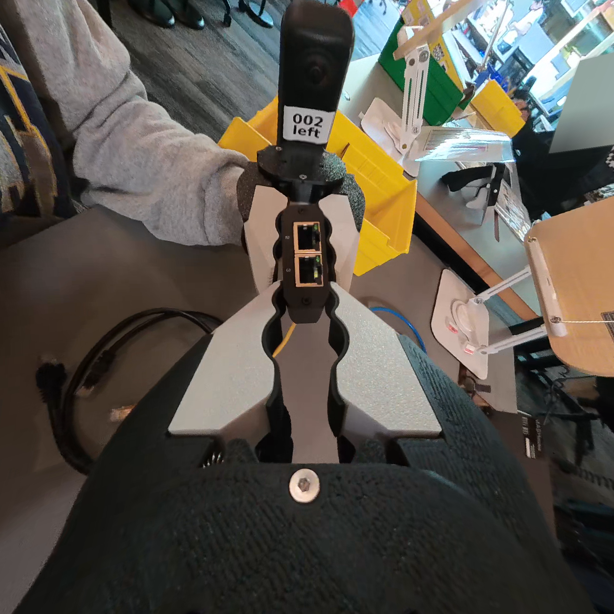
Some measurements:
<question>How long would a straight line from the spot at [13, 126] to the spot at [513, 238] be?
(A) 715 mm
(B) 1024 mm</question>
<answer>(B) 1024 mm</answer>
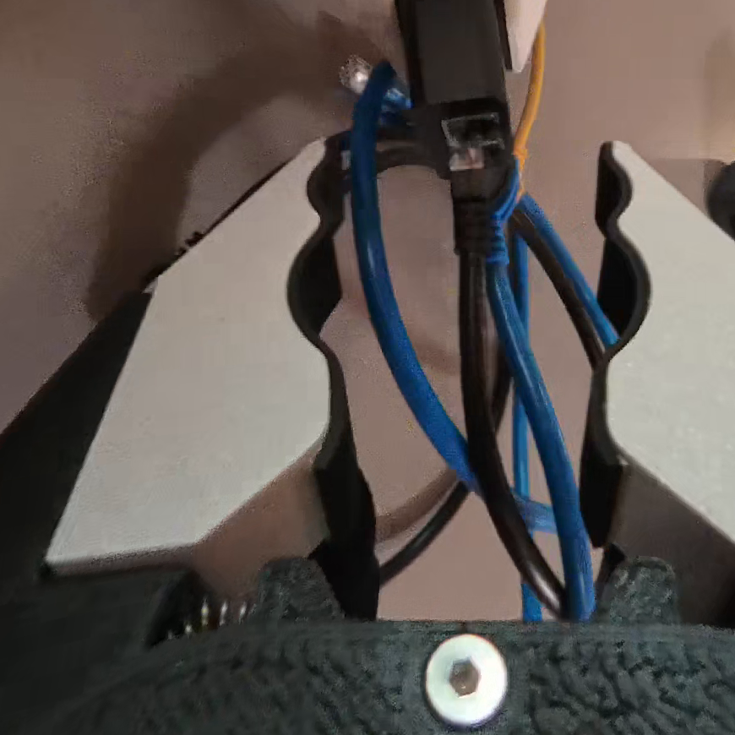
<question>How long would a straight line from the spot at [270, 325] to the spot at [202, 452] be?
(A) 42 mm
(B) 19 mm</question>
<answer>(B) 19 mm</answer>
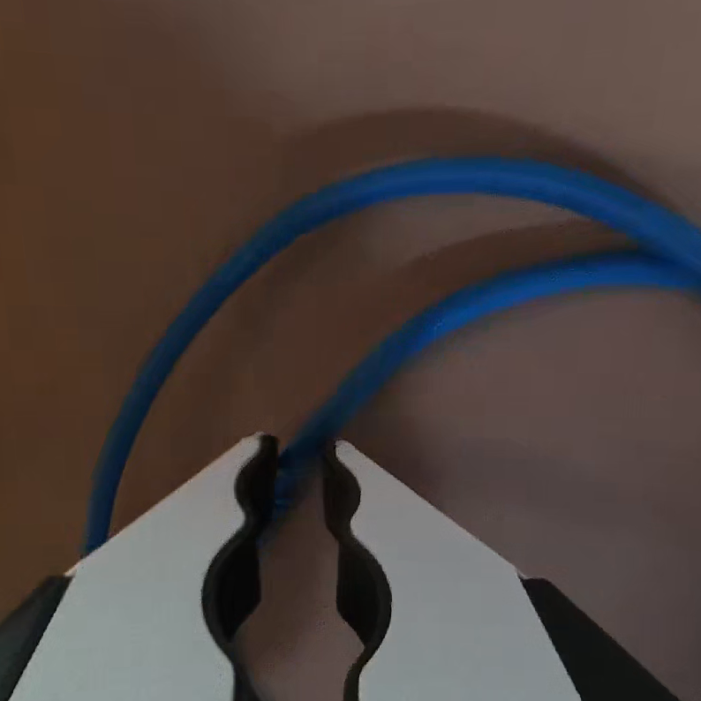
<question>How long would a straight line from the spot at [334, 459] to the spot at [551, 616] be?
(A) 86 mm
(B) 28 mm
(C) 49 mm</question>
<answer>(C) 49 mm</answer>
